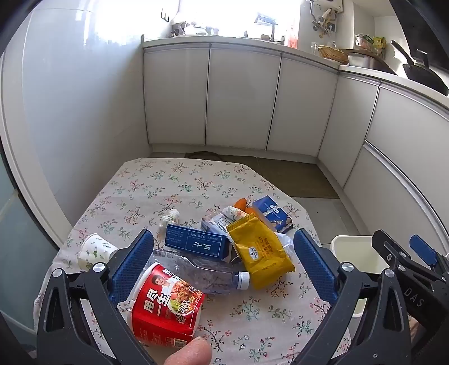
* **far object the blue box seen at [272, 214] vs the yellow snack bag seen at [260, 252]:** the blue box
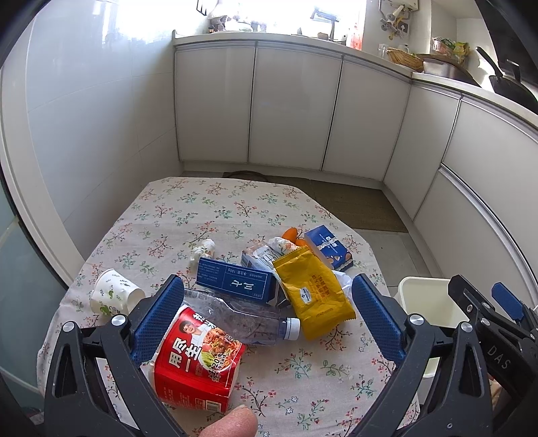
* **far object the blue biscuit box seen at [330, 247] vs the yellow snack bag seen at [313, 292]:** the blue biscuit box
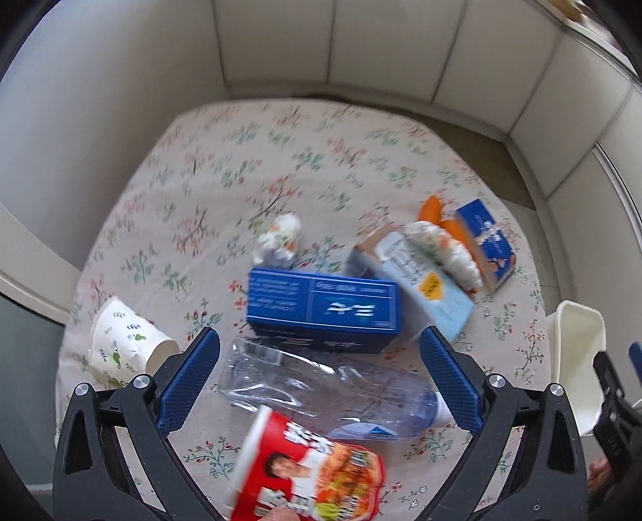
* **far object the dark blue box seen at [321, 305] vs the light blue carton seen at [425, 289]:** the light blue carton
